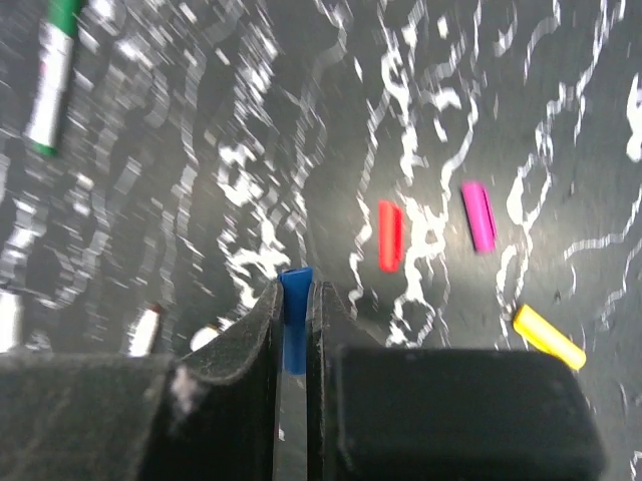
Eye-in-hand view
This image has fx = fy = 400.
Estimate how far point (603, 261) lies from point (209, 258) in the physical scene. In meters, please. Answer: 0.250 meters
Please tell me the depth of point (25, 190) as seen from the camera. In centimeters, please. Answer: 32.4 centimeters
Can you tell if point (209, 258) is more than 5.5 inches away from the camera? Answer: Yes
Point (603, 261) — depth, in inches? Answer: 8.9 inches
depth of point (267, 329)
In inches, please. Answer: 3.7 inches
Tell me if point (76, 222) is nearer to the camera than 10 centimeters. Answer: No
